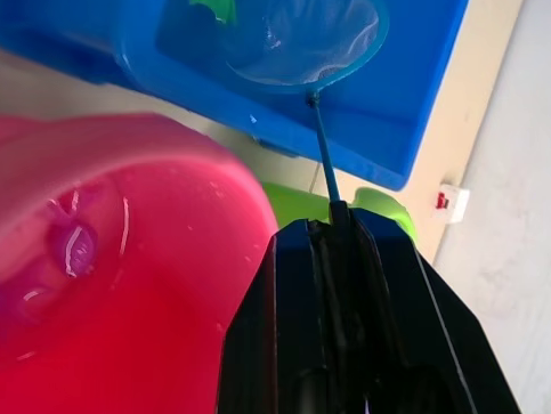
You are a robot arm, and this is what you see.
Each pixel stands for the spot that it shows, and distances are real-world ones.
Length of the straight line joining pixel (254, 56) and pixel (353, 413)?
approximately 0.161 metres
Which is more close to camera, pixel (379, 145) or pixel (422, 313)?
pixel (422, 313)
Which is the more faraway one, pixel (83, 70) or pixel (353, 413)?
pixel (83, 70)
What's the 3D distance pixel (379, 145) to pixel (524, 309)?
approximately 0.477 metres
